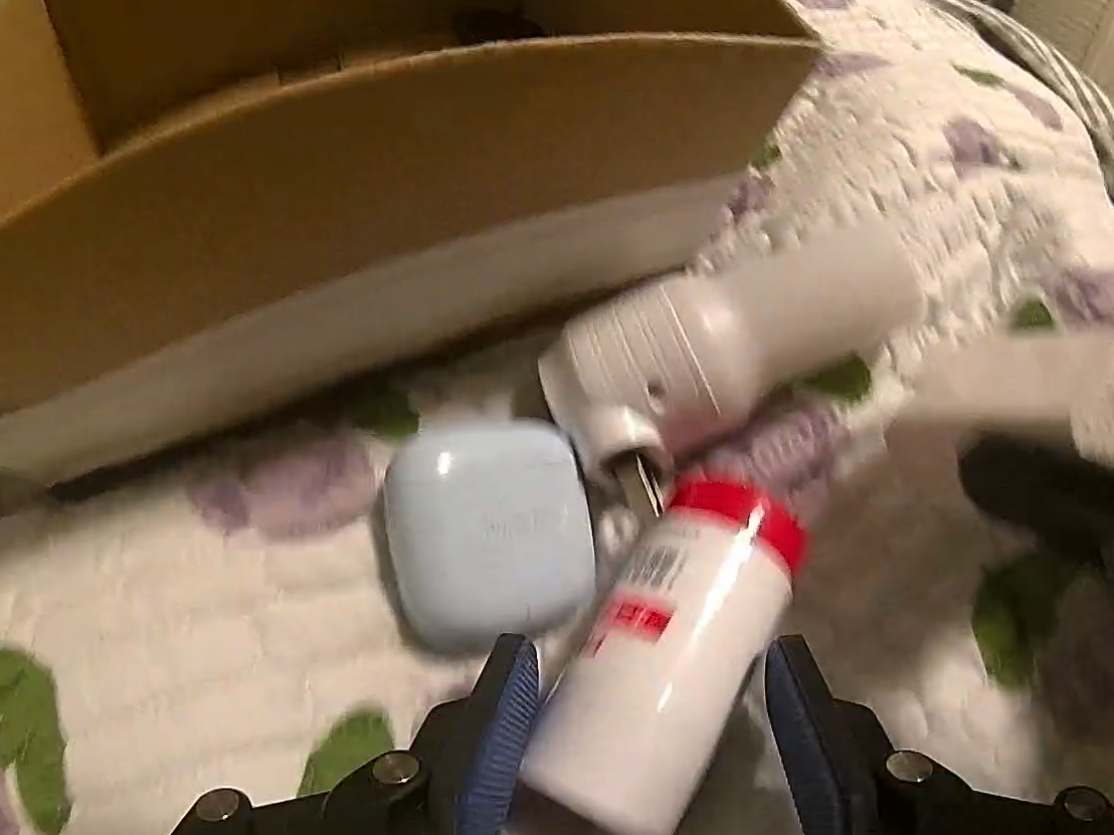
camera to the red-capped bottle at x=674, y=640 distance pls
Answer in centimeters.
Maybe 10.6cm.
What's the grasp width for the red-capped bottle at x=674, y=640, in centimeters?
I'd estimate 3.0cm.
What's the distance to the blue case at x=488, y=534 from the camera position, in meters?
The blue case at x=488, y=534 sits about 0.117m away.
